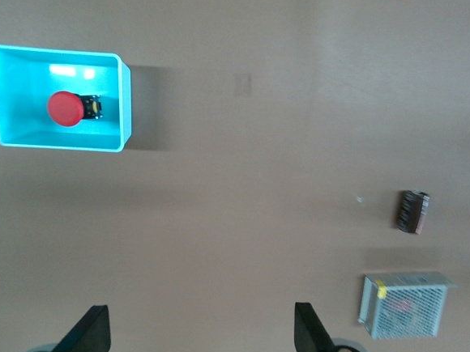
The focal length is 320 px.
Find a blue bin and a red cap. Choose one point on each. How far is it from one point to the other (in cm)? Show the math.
Blue bin: pixel (23, 75), depth ≈ 39.4 cm
Red cap: pixel (65, 108), depth ≈ 35.2 cm
Offset in the image plane ≈ 9.1 cm
Depth offset = 39.4 - 35.2 = 4.2 cm
Total distance = sqrt(offset in the image plane^2 + depth offset^2) = sqrt(9.1^2 + 4.2^2) = 10.0 cm
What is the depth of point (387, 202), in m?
0.481
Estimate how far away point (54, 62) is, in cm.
40.1
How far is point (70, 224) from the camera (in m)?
0.472
